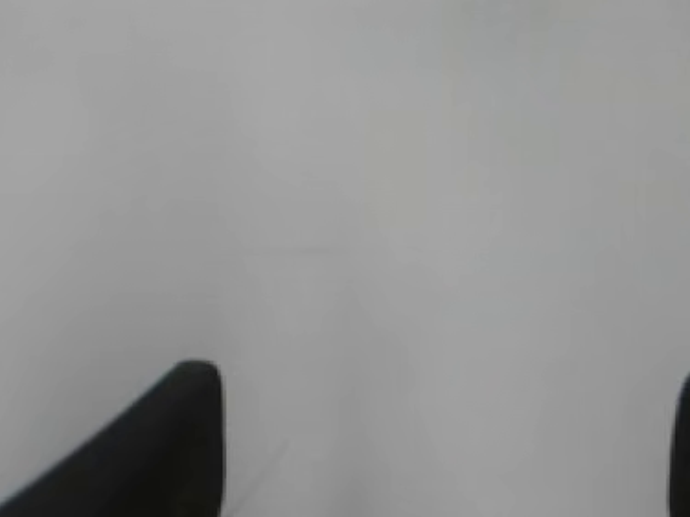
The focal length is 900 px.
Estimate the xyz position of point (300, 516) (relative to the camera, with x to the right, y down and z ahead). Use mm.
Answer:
(-15, 92, 341)

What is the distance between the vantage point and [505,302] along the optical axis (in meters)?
0.39

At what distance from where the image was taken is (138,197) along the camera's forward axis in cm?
42.1

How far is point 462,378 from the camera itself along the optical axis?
1.218 feet

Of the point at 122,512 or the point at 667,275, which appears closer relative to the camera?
the point at 122,512

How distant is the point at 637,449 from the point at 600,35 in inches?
9.53

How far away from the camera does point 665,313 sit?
38.8 centimetres

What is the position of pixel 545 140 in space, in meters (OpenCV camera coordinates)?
(0.100, -0.059, 0.444)

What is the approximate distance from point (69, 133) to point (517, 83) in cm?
22.4

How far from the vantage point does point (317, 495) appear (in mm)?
346

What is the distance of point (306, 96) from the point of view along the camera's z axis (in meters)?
0.46

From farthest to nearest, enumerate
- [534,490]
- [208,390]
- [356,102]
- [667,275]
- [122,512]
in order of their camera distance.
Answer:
[356,102] > [667,275] > [534,490] > [208,390] > [122,512]

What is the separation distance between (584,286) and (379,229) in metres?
0.10

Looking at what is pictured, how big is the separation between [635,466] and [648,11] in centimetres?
27.6

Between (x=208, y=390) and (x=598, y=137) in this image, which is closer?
(x=208, y=390)

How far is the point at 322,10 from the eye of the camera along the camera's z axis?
1.629ft

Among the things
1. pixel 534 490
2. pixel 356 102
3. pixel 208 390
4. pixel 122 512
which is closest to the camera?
pixel 122 512

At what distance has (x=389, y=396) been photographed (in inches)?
14.45

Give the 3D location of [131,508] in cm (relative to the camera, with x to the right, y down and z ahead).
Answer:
(-1.9, 2.3, 9.0)

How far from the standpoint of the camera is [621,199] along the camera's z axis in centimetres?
42.3

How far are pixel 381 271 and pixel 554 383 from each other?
3.48 inches

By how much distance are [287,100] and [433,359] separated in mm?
160
